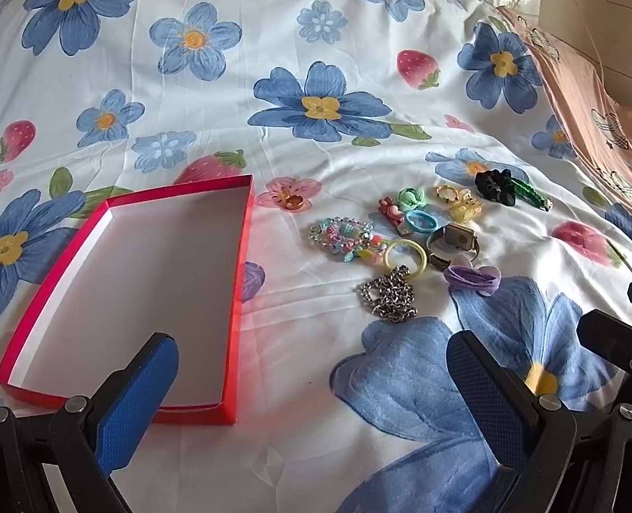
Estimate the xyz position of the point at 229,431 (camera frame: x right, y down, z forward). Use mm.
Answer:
(-50, 102, 166)

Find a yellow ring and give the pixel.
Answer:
[405,256]

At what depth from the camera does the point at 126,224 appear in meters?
0.358

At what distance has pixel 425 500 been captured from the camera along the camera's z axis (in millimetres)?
138

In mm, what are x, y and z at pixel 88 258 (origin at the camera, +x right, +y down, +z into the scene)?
(-265, 5, 314)

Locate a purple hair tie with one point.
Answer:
(472, 276)

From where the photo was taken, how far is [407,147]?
50.4 centimetres

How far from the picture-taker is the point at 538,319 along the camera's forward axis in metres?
0.216

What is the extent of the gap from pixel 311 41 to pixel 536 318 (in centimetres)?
65.5

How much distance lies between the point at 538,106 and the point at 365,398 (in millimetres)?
821

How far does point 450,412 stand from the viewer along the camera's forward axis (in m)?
0.176

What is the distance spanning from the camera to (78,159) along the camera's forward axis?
17.23 inches

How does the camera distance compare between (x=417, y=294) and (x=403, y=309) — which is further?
(x=417, y=294)

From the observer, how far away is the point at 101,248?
1.071 ft

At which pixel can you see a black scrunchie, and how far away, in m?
(496, 186), 0.398 m

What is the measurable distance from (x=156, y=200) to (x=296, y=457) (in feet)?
1.151

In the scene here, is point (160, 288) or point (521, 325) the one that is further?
point (160, 288)

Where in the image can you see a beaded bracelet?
(343,236)

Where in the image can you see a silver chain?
(390, 294)

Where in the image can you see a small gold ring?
(294, 202)

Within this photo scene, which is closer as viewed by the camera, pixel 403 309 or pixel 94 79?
pixel 403 309

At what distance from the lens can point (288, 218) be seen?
35.7 centimetres
